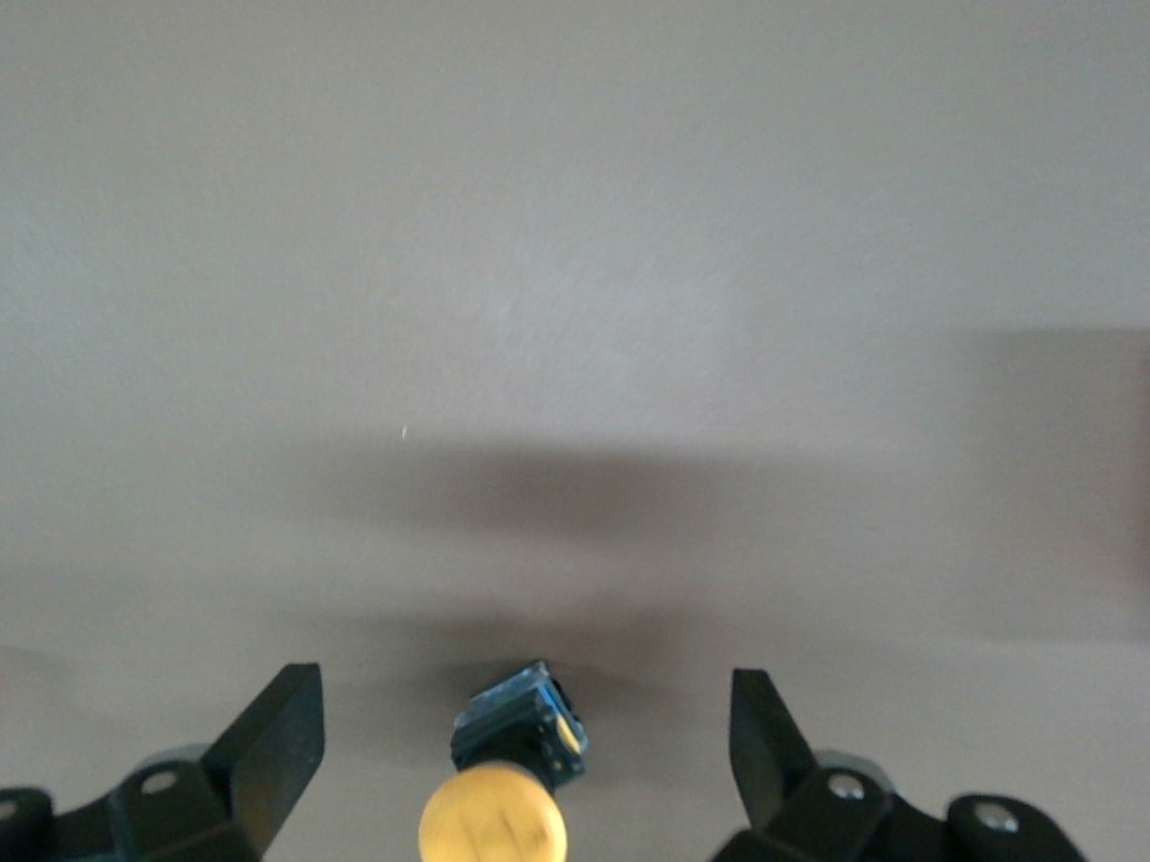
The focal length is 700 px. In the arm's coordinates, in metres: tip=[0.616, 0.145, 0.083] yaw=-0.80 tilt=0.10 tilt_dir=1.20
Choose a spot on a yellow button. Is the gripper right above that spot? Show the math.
Yellow button: at (495, 818)
Going straight down, the gripper lands at: (557, 593)
Error right in the image ≈ -0.011 m
Error up in the image ≈ -0.039 m
Image right, in the arm's axes = (cos(yaw), sin(yaw)) = (cos(-0.80), sin(-0.80)) = (0.697, -0.717)
Image up, in the arm's axes = (-sin(yaw), cos(yaw)) = (0.717, 0.697)
Move = error right × image right + error up × image up = -0.011 × (0.697, -0.717) + (-0.039) × (0.717, 0.697) = (-0.036, -0.019) m
Target = tip + move = (0.616, 0.145) + (-0.036, -0.019) = (0.580, 0.126) m
Length of the move = √((-0.036)² + (-0.019)²) = 0.041 m
Lined up (within 0.02 m)? 0.041 ≥ 0.02, so no
